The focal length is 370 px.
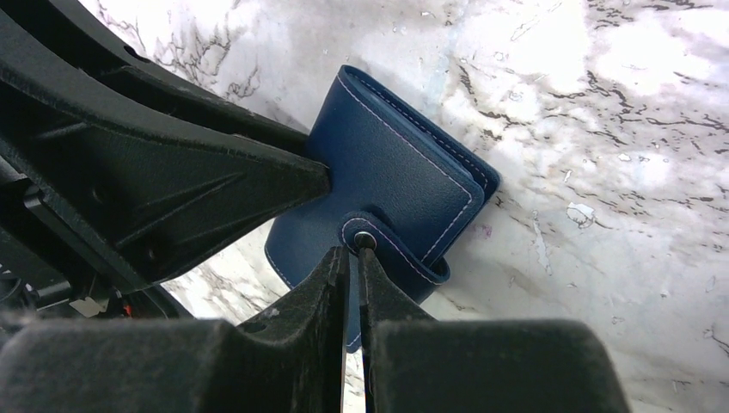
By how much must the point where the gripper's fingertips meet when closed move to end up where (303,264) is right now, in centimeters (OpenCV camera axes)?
(-2.5, 0.8, 2.9)

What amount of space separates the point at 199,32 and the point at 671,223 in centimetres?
22.9

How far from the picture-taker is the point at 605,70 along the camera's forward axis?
10.6cm

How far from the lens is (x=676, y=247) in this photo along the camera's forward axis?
108 mm

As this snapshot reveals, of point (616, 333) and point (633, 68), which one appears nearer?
point (633, 68)

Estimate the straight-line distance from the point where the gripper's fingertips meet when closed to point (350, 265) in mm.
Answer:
9

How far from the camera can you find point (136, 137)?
10.8cm

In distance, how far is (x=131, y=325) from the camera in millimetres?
34

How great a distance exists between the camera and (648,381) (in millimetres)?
122

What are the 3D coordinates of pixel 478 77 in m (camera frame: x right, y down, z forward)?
(0.038, -0.045, 0.127)

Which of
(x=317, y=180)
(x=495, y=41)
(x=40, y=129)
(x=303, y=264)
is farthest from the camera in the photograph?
(x=303, y=264)

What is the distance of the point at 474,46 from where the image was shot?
12.5cm

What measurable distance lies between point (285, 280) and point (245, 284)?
0.075 m

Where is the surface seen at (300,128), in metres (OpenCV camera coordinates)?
(-0.032, -0.039, 0.181)

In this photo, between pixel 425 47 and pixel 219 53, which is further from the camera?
pixel 219 53

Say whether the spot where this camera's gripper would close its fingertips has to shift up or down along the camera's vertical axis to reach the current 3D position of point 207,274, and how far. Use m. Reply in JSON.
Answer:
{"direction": "down", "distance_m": 0.030}

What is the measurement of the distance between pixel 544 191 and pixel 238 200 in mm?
110

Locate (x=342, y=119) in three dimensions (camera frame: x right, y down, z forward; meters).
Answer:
(-0.009, -0.035, 0.147)

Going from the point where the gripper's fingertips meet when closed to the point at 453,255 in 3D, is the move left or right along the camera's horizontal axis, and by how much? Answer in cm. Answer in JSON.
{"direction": "right", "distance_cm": 4.0}

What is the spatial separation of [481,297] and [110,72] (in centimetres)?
16.0

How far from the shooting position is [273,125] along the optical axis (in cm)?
15.9

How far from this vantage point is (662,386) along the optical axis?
0.120 m

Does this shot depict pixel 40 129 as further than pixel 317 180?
No

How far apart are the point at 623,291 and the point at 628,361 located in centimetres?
2.6

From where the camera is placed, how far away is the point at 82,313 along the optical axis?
0.125 metres

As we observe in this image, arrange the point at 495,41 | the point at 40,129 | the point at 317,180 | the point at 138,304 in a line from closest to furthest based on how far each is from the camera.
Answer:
the point at 40,129
the point at 495,41
the point at 317,180
the point at 138,304

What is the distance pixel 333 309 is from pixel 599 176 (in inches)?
3.56
